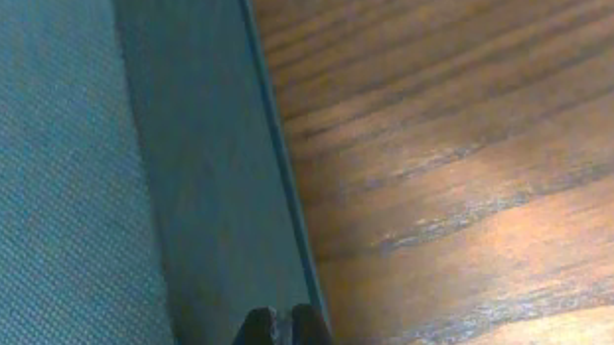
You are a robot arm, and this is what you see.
What's the depth of pixel <212, 95> in this frame? A rough figure will do.

around 5 in

does pixel <141, 178> sit further than 5 in away from the lens

no

What is the distance between the camera and pixel <131, 2>? A rough figure will do.

around 4 in

What depth would a depth sensor at the camera report for pixel <158, 93>? A rough figure will do.

around 4 in

